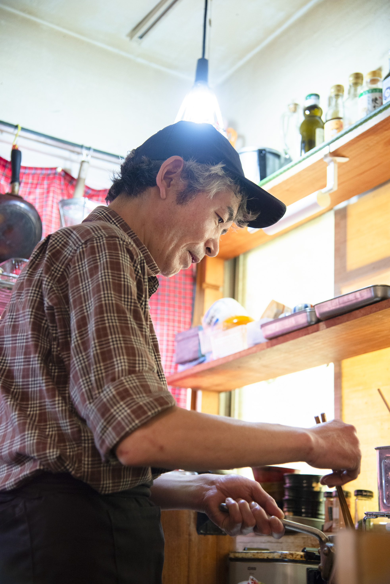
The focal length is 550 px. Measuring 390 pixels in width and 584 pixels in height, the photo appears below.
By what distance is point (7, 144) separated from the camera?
237 cm

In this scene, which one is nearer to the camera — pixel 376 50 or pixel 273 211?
pixel 273 211

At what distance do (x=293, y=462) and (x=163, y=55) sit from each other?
96.1 inches

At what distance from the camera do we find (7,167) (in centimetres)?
235

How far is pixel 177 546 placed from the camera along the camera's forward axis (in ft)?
4.99

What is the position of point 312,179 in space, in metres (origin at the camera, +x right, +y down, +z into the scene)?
(0.42, -0.41, 1.97)

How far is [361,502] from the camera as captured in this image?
1.67 metres

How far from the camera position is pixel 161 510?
59.8 inches

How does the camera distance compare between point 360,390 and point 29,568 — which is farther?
point 360,390

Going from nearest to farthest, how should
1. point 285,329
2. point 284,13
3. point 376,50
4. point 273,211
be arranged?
point 273,211 < point 285,329 < point 376,50 < point 284,13

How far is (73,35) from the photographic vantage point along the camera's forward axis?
2646 mm

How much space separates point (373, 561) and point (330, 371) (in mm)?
1598

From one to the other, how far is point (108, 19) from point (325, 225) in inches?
55.6

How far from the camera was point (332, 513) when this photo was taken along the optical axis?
5.26 feet

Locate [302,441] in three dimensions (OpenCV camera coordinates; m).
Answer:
(0.16, 0.23, 0.84)

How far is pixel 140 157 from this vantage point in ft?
3.92

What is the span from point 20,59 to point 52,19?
262mm

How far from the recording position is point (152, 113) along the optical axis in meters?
2.79

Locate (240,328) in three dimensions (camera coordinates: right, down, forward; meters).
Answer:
(0.16, 0.13, 1.99)

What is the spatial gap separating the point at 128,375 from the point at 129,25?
232 cm

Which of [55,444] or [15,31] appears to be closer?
[55,444]

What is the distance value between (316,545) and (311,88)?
5.75 ft

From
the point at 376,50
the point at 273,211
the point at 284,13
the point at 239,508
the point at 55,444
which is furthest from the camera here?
the point at 284,13
